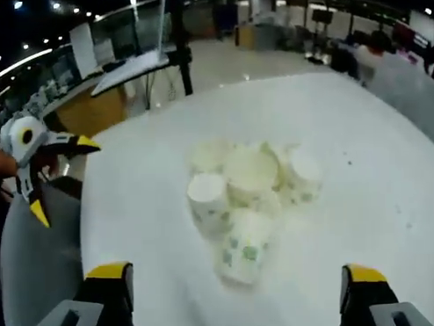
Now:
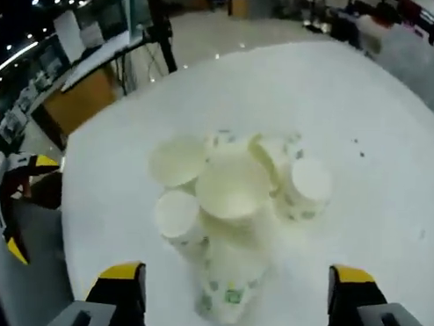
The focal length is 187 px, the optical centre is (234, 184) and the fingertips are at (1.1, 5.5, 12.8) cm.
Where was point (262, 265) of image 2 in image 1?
[271, 233]
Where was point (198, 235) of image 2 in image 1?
[222, 208]
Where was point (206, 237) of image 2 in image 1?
[226, 212]
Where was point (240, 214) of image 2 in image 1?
[256, 189]
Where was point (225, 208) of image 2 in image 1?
[245, 184]
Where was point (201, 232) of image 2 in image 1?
[224, 205]
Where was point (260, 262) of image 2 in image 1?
[271, 227]
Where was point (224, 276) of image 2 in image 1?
[243, 236]
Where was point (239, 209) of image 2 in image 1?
[255, 185]
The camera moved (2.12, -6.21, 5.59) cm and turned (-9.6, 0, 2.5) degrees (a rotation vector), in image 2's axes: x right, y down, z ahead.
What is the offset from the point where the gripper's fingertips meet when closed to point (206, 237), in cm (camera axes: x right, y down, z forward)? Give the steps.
In image 1: (226, 212)
Lens distortion: small
Without the rotation = (226, 212) rotated by (9.6, 0, -2.5) degrees = (227, 181)
Parallax in y = 181 - 237 = -56 px
Pixels from centre = 181 - 184 = -3 px
Depth = (focal length · move down - pixels from centre · move ahead) / parallax = (187 · (-6.21) - (-3) · 5.59) / (-56) = (-1161.27 - (-16.77)) / (-56) = -1144.5 / (-56) = 20.4 cm
Right of the camera ≈ -3.2 cm
Down from the camera ≈ 6.0 cm
Offset = (right, down, depth) - fingertips = (-3.2, 6.0, 20.4) - (1.1, 5.5, 12.8) = (-4.3, 0.5, 7.6) cm
Would the fingertips close on that exact spot? no
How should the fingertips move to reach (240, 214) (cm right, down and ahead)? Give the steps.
In image 1: (256, 189)
Lens distortion: small
Without the rotation = (256, 189) rotated by (9.6, 0, -2.5) degrees = (256, 157)
Parallax in y = 157 - 214 = -57 px
Pixels from centre = 157 - 184 = -27 px
Depth = (focal length · move down - pixels from centre · move ahead) / parallax = (187 · (-6.21) - (-27) · 5.59) / (-57) = (-1161.27 - (-150.93)) / (-57) = -1010.34 / (-57) = 17.7 cm
Right of the camera = (x - centre x) · depth / focal length = (240 - 234) · 17.7 / 187 = 0.6 cm
Down from the camera = (y - centre y) · depth / focal length = (214 - 184) · 17.7 / 187 = 2.8 cm
Offset = (right, down, depth) - fingertips = (0.6, 2.8, 17.7) - (1.1, 5.5, 12.8) = (-0.5, -2.7, 4.9) cm
Would the fingertips close on that exact spot? no
